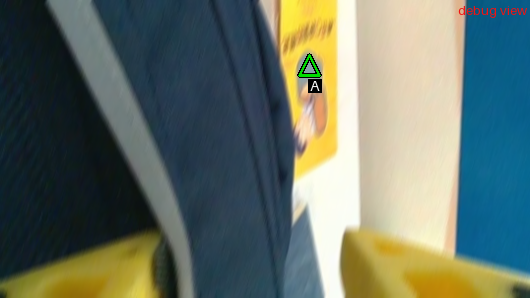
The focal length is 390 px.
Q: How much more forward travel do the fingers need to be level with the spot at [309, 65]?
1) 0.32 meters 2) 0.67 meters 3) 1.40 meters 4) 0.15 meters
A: 1) 0.32 meters
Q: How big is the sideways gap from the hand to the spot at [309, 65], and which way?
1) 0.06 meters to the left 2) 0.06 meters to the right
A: 2) 0.06 meters to the right
